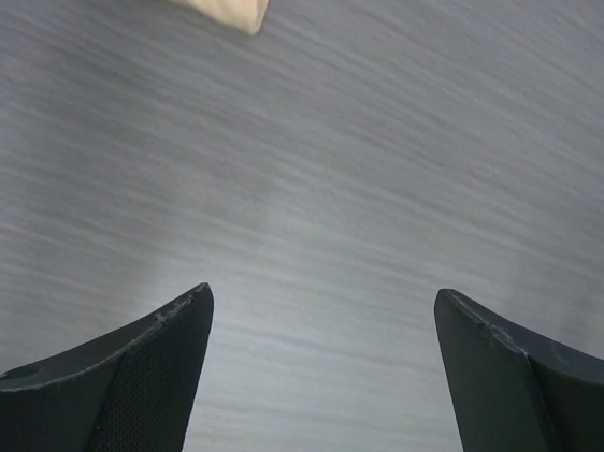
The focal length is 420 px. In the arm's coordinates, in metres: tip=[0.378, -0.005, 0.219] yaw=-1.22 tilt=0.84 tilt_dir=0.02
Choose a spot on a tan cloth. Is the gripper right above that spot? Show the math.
Tan cloth: pixel (235, 3)
Spot straight below the gripper: (243, 241)
Gap right in the image ~ -0.007 m
Gap up in the image ~ 0.170 m
Image right, in the arm's axes = (cos(yaw), sin(yaw)) = (cos(-1.22), sin(-1.22)) = (0.344, -0.939)
Image up, in the arm's axes = (-sin(yaw), cos(yaw)) = (0.939, 0.344)
Move = gap right * image right + gap up * image up = -0.007 * (0.344, -0.939) + 0.170 * (0.939, 0.344) = (0.157, 0.065) m
Target = tip + move = (0.378, -0.005) + (0.157, 0.065) = (0.535, 0.060) m
Length of the move = sqrt(0.157**2 + 0.065**2) = 0.170 m
Lined up (within 0.02 m)? 0.170 >= 0.02, so no
